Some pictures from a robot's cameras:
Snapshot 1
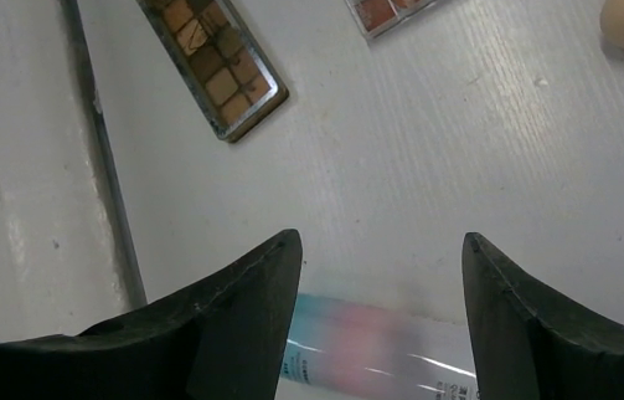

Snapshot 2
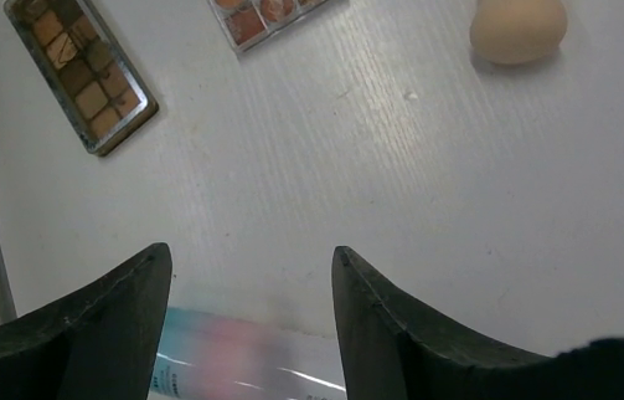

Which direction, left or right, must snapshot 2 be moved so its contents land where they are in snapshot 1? Right.
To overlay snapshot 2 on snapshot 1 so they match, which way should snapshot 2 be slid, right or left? Right.
